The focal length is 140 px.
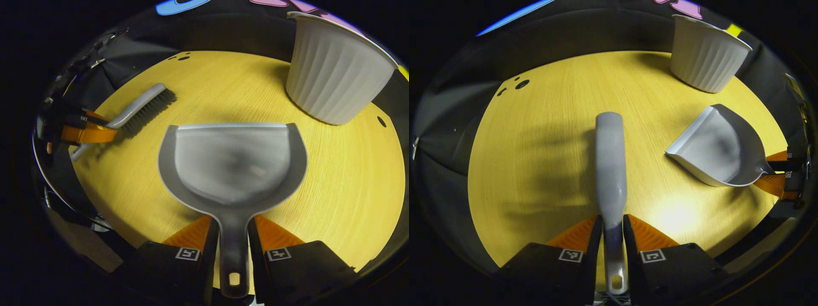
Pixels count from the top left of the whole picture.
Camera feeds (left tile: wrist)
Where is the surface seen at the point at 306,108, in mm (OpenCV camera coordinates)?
(184, -99, 190)

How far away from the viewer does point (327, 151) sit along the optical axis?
0.519 feet

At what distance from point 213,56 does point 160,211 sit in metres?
0.509

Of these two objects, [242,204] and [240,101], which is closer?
[242,204]

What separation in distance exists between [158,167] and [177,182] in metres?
0.032

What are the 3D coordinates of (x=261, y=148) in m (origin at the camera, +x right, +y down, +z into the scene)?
(0.073, -0.007, 0.167)

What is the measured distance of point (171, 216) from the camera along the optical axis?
0.173 m

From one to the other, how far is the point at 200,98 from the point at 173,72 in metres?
0.213

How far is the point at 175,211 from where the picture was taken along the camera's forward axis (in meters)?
0.175

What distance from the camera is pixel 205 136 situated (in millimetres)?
189

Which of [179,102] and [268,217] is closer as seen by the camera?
[268,217]

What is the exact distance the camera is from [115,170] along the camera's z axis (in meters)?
0.236

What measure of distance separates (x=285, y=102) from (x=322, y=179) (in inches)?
7.07

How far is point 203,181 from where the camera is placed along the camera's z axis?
16.8 cm

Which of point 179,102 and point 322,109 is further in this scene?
point 179,102

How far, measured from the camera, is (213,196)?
0.519 ft

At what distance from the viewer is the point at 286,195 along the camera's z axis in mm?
117
